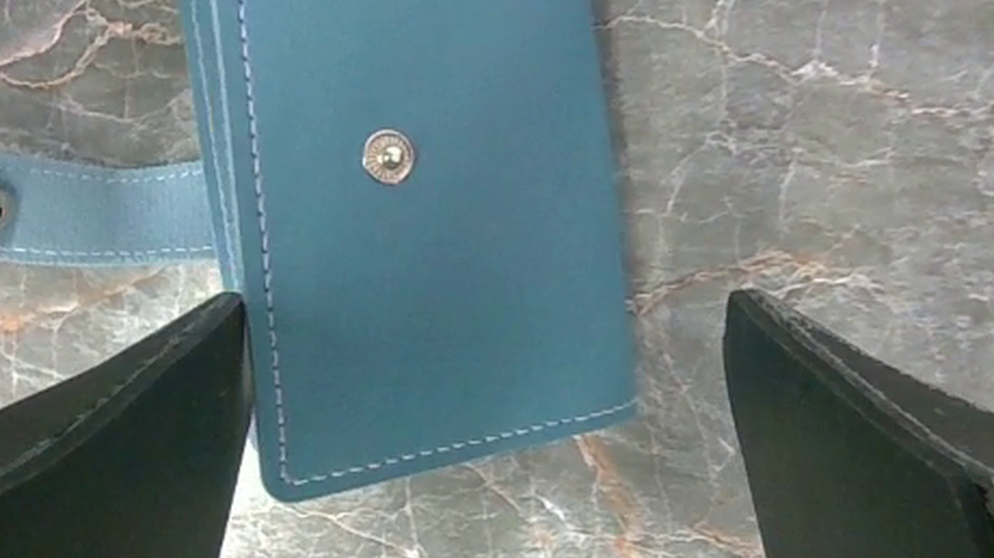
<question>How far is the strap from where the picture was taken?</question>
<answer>around 19.4 centimetres</answer>
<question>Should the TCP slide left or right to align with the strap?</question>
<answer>left</answer>
